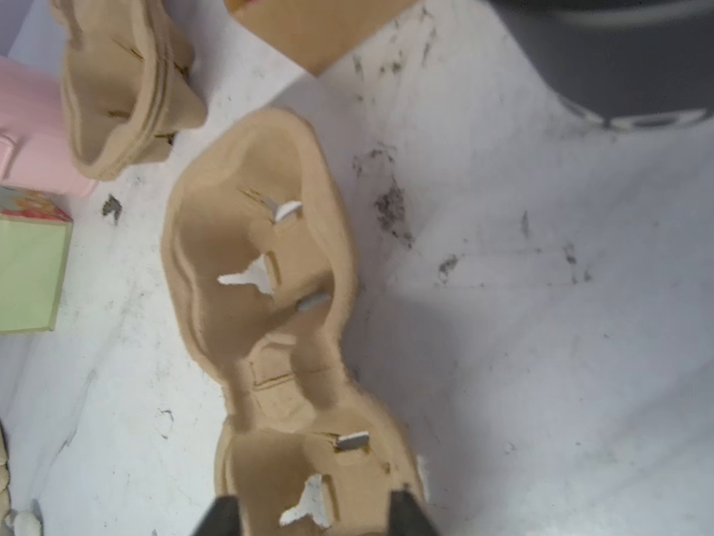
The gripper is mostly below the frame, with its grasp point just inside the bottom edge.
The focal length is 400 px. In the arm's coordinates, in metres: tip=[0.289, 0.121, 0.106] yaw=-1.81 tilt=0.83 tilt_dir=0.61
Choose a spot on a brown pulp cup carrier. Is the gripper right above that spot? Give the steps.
Brown pulp cup carrier: pixel (315, 454)
Going straight down, the gripper lands at: (398, 455)
Offset right in the picture ≈ -0.070 m
Offset up in the picture ≈ -0.026 m
Picture right, in the arm's axes = (cos(yaw), sin(yaw)) = (cos(-1.81), sin(-1.81)) = (-0.237, -0.972)
Picture up, in the arm's axes = (-sin(yaw), cos(yaw)) = (0.972, -0.237)
Move = offset right × picture right + offset up × picture up = -0.070 × (-0.237, -0.972) + (-0.026) × (0.972, -0.237) = (-0.009, 0.074) m
Target = tip + move = (0.289, 0.121) + (-0.009, 0.074) = (0.280, 0.195) m
Length of the move = √((-0.009)² + 0.074²) = 0.075 m
Lined up (within 0.02 m)? 0.075 ≥ 0.02, so no
